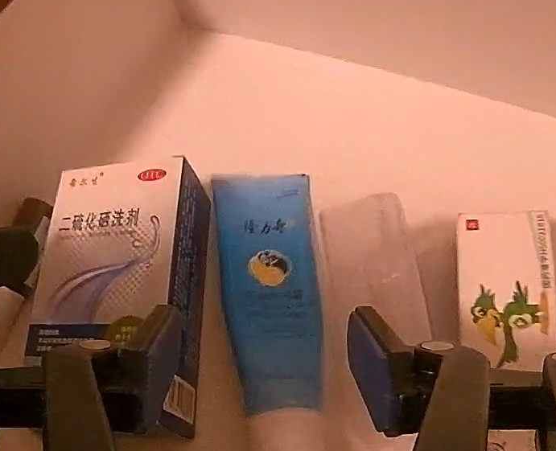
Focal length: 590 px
Operator: By what amount is the surface at column 498, row 99 deeper than the surface at column 84, row 330 (centimetres)? Reply in plain English.
Robot: Roughly 5.7 cm farther from the camera.
Operator: Do you think the surface at column 58, row 438 or the surface at column 443, row 129 is closer to the camera? Reply in plain English.
Robot: The surface at column 58, row 438 is in front.
Operator: Estimate the distance between the camera and the surface at column 99, row 151. (in centimetres) Reply in plain English.
Robot: 32.5 cm.
Operator: Identify the one closer to the camera: the surface at column 175, row 145 or the surface at column 483, row 168. Reply in plain English.
Robot: The surface at column 483, row 168, I think.
Operator: Measure the straight-line distance from the surface at column 498, row 99 to the surface at column 443, row 129. (in centimetres) Reply in plain English.
Robot: About 3.4 cm apart.
Operator: How far do you reckon the surface at column 483, row 168 is from the surface at column 58, row 438 (centimetres)? Reply in plain English.
Robot: It's about 24.6 cm.
Operator: What's the spatial distance between the surface at column 84, row 330 and the surface at column 175, row 145 (centimetres)? Reply in plain English.
Robot: Best guess: 12.6 cm.
